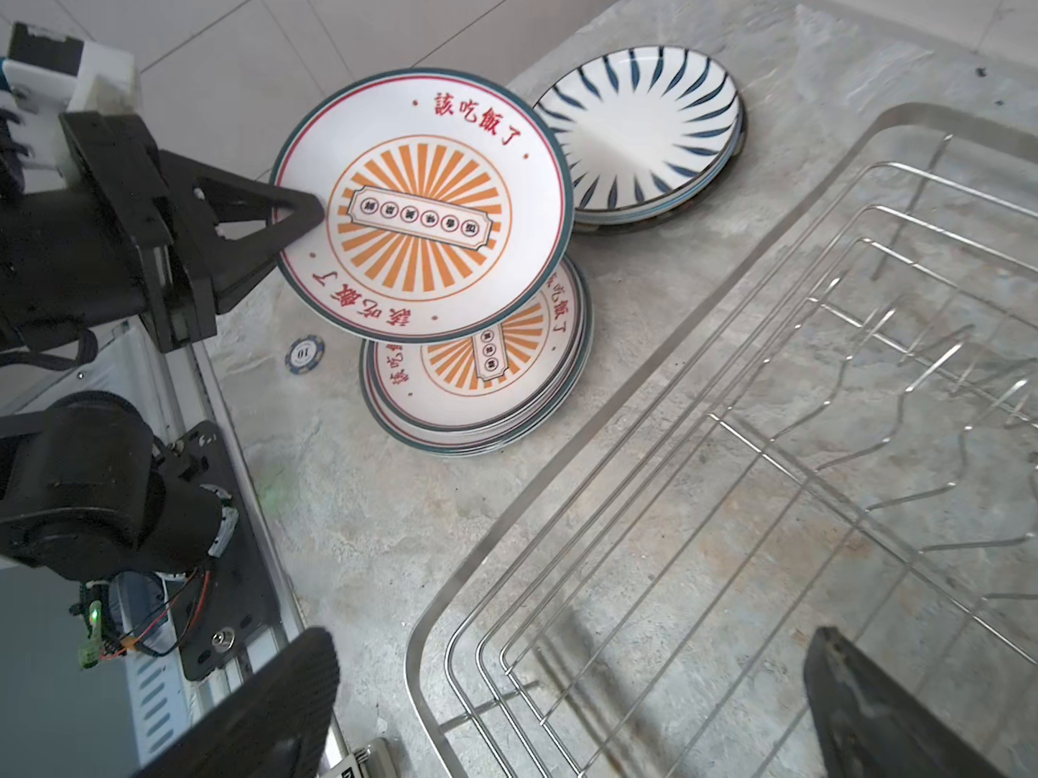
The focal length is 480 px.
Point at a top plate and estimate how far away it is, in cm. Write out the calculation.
Pixel: (427, 156)
Edges: (410, 69), (437, 340)
Apparent size = √((437 − 410)² + (340 − 69)²) = 272 px
True size ≈ 17.9 cm
Depth = focal length × true size ÷ apparent size = 480 × 17.9 ÷ 272 = 31.6 cm
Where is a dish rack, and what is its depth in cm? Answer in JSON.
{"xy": [934, 444], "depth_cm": 30.3}
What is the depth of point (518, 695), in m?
0.293
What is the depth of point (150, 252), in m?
0.224
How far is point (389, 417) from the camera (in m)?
0.389
